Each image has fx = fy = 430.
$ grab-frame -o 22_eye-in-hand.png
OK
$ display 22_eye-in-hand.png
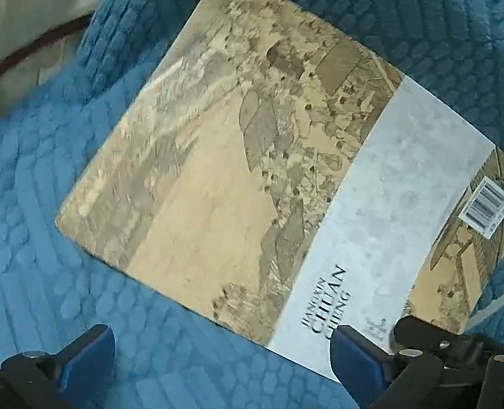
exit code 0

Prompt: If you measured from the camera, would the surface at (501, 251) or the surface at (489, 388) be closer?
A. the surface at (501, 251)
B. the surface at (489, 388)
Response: B

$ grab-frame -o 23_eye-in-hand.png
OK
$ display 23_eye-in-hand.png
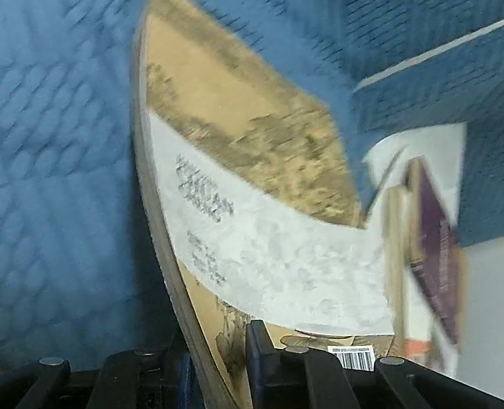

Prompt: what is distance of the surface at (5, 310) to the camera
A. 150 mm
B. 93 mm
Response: A

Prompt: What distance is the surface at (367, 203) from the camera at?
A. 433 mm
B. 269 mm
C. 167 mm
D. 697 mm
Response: A

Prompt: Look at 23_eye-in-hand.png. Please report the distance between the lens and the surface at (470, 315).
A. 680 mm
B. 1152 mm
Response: A

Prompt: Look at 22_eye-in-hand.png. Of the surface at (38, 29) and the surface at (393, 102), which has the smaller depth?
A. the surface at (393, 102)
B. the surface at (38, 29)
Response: B

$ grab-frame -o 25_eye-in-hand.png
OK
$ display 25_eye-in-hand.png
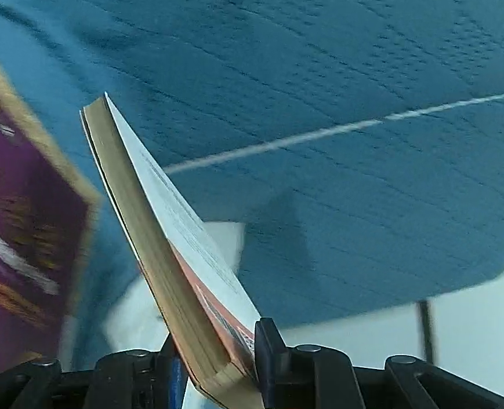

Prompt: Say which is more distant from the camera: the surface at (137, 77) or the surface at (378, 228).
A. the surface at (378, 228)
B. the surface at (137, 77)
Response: A

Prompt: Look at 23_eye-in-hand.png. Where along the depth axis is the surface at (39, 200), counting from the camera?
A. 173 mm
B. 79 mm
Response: A

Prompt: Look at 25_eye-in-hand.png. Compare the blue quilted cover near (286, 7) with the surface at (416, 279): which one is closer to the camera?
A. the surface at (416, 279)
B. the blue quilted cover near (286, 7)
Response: B

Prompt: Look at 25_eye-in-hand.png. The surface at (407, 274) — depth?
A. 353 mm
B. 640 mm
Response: B

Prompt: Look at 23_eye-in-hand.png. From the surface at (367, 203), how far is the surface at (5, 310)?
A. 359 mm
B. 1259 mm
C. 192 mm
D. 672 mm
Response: A

